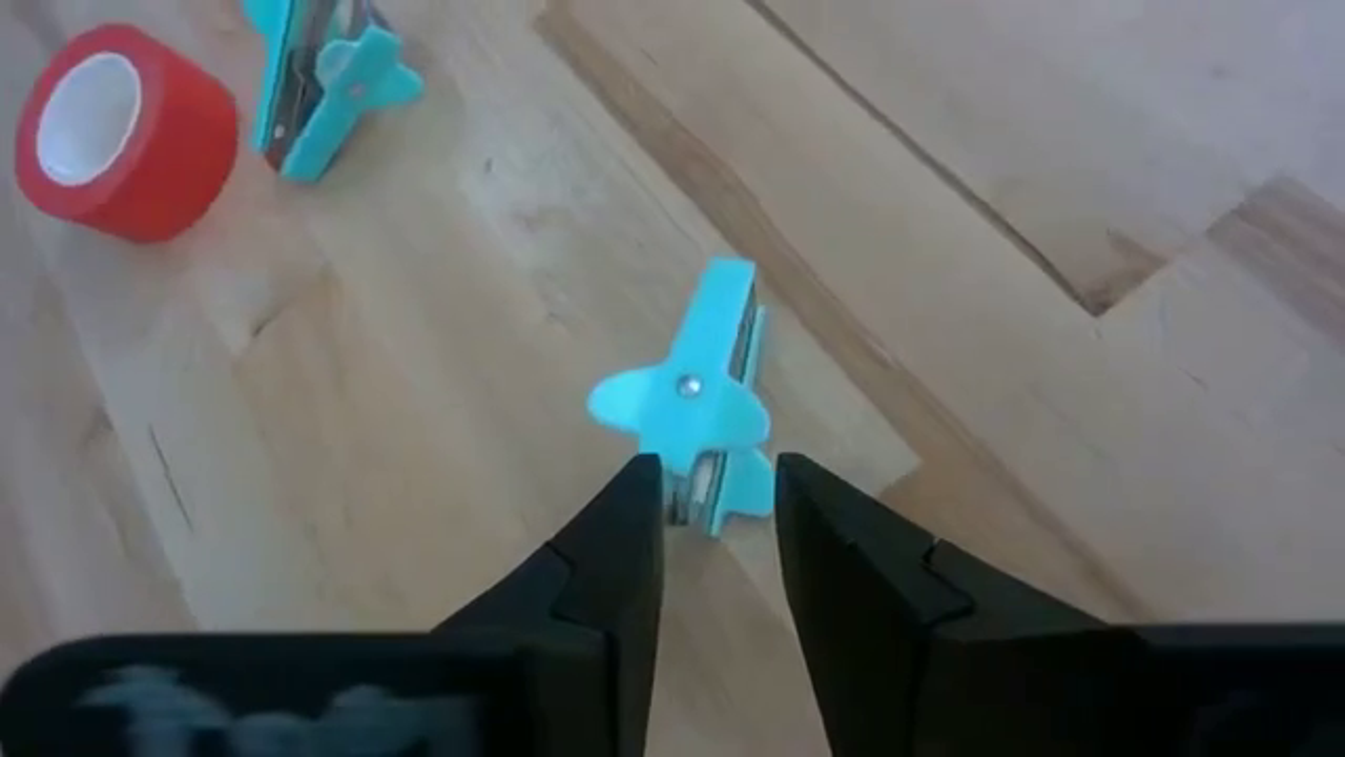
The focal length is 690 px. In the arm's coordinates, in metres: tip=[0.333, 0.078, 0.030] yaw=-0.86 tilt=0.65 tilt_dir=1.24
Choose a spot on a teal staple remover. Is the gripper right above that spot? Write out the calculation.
Teal staple remover: pixel (700, 413)
Where the gripper would land: (784, 499)
Error right in the picture ~ -0.015 m
Error up in the picture ~ 0.017 m
Picture right, in the arm's axes = (cos(yaw), sin(yaw)) = (cos(-0.86), sin(-0.86)) = (0.652, -0.758)
Picture up, in the arm's axes = (-sin(yaw), cos(yaw)) = (0.758, 0.652)
Move = error right * picture right + error up * picture up = -0.015 * (0.652, -0.758) + 0.017 * (0.758, 0.652) = (0.003, 0.022) m
Goal = tip + move = (0.333, 0.078) + (0.003, 0.022) = (0.336, 0.100) m
Distance to move = sqrt(0.003**2 + 0.022**2) = 0.022 m
Lined up (within 0.02 m)? 0.022 >= 0.02, so no
